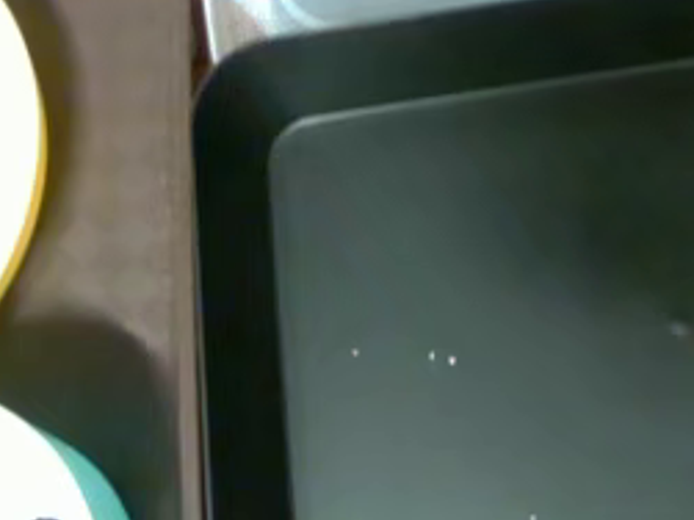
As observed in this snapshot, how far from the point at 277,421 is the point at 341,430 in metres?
0.02

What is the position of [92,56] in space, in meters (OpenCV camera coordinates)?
(-0.086, -0.071, 0.331)

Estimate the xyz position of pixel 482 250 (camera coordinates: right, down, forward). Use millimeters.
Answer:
(44, -3, 280)

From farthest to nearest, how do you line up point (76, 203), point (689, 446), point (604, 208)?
point (76, 203)
point (604, 208)
point (689, 446)

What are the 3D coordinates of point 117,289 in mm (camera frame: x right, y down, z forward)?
(-73, 10, 308)

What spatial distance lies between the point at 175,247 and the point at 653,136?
15.9 centimetres

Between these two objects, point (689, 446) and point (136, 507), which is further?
point (136, 507)

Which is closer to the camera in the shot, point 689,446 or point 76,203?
point 689,446

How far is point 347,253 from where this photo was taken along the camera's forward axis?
0.956 feet

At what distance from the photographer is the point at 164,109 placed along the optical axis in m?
0.32

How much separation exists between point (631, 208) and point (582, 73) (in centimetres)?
4.8

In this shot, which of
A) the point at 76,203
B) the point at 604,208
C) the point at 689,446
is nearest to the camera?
the point at 689,446

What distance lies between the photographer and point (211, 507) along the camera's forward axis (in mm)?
244

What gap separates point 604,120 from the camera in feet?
0.92

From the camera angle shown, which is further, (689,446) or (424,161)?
(424,161)

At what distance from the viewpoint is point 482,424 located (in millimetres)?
269

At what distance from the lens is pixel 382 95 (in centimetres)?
29.5

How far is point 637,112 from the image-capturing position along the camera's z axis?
0.28 metres

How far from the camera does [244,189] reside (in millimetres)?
289

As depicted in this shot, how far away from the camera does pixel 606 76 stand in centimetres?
28.2

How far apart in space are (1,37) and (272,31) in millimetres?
91

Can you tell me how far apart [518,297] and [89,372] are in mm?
140

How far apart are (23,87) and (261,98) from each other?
8.2 cm
